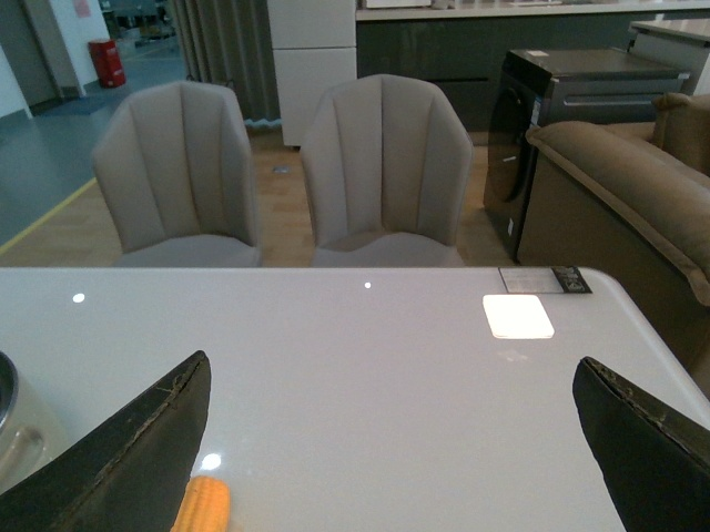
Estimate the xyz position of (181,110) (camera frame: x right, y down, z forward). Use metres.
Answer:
(-0.445, -0.413, 1.123)

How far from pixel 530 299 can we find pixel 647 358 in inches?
6.98

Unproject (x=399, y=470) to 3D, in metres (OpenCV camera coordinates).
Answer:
(0.047, 0.210, 0.463)

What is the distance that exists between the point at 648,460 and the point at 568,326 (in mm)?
639

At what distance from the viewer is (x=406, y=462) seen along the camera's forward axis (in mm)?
471

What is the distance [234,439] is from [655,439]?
19.03 inches

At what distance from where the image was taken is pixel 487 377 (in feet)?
1.88

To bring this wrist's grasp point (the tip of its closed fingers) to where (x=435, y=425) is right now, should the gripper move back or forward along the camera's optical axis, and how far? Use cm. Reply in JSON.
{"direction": "forward", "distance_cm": 41.2}

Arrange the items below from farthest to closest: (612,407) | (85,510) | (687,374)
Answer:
1. (687,374)
2. (612,407)
3. (85,510)

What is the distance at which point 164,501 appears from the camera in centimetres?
8.0

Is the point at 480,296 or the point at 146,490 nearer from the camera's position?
the point at 146,490

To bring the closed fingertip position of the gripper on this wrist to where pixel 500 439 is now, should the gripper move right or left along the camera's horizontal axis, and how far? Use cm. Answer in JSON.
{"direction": "right", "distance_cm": 15.5}

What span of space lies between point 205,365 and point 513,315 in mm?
646

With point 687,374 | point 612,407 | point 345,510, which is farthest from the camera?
point 687,374

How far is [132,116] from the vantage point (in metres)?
1.11

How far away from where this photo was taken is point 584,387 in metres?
0.10

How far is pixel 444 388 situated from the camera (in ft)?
1.84

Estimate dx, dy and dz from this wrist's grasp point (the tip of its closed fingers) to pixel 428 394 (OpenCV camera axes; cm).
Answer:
(8.4, 13.1, 45.1)

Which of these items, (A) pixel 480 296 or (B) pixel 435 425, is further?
(A) pixel 480 296

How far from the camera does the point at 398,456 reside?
0.48 meters

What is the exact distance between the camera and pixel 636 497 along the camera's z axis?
8.0 centimetres

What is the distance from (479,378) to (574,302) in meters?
0.25

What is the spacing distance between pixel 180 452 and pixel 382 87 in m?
1.14

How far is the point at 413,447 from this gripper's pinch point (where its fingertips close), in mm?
426

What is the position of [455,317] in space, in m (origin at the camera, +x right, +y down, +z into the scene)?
(0.153, 0.071, 0.676)

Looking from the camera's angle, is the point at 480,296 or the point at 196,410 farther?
the point at 480,296

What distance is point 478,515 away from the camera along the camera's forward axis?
0.42 metres
